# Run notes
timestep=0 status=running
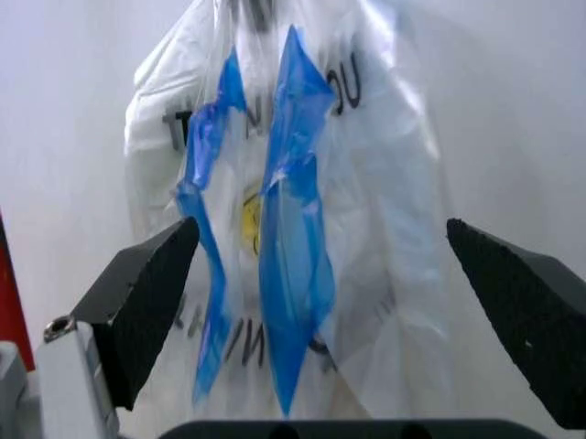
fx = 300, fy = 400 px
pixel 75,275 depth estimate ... 58.8 cm
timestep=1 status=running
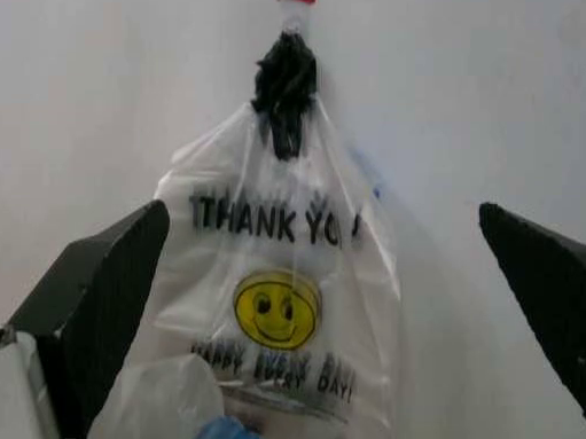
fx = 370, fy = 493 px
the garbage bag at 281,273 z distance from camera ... 46.4 cm
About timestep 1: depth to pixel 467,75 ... 43.1 cm
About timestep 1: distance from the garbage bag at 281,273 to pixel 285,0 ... 27.9 cm
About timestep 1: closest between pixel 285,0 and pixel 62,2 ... Pixel 285,0
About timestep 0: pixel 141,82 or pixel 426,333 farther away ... Pixel 141,82
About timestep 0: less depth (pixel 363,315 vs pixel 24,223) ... Pixel 363,315
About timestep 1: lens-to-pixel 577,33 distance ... 39.6 cm
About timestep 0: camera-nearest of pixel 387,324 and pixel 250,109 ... Pixel 387,324
